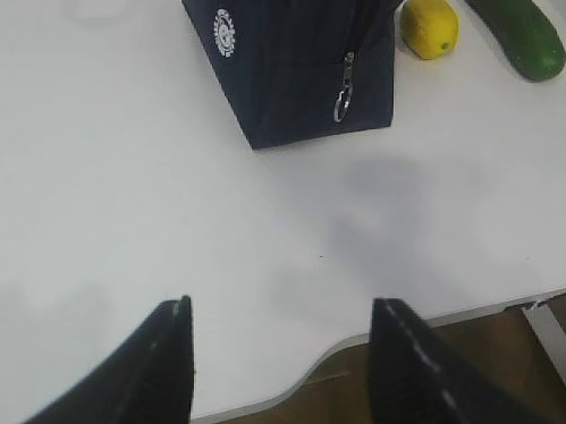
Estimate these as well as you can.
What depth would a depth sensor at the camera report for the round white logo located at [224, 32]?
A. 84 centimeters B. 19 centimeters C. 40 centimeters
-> C
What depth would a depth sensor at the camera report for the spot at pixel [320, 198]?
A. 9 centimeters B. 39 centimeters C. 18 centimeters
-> B
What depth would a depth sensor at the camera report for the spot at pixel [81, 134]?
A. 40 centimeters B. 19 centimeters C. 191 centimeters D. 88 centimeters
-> A
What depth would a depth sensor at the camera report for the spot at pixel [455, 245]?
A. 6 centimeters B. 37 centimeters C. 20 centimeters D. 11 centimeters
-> B
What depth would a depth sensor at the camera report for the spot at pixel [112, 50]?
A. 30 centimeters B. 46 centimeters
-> B
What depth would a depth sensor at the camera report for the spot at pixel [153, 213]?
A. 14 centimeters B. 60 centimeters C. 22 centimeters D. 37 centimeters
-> D
